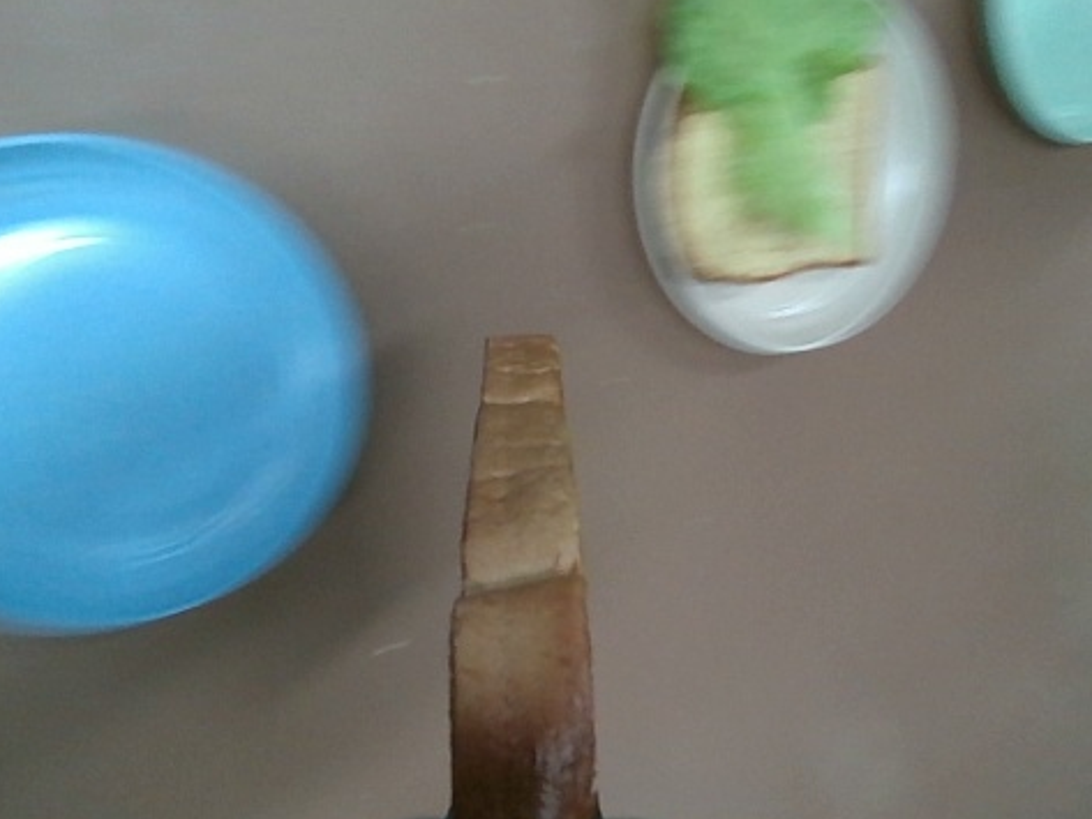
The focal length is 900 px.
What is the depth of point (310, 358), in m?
0.396
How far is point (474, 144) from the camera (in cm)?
42.0
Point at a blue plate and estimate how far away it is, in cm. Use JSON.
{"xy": [107, 351], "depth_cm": 36.5}
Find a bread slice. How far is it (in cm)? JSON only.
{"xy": [728, 243], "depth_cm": 47.0}
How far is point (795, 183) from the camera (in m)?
0.436
